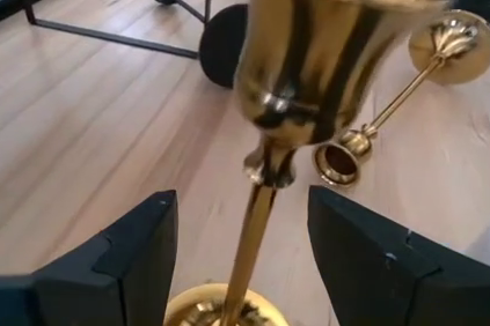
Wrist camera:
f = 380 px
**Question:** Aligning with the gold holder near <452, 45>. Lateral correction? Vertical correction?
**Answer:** Right by 193 millimeters, then up by 23 millimeters

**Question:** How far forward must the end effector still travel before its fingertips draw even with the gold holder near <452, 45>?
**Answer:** 227 millimeters

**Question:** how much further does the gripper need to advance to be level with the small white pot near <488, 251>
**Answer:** 9 millimeters

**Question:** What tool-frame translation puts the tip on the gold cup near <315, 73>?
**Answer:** Right by 7 millimeters, then up by 45 millimeters, then back by 35 millimeters

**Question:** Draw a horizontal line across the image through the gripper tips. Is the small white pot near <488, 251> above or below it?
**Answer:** Below

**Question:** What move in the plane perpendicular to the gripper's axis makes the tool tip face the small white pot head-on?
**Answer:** Right by 83 millimeters, then down by 23 millimeters

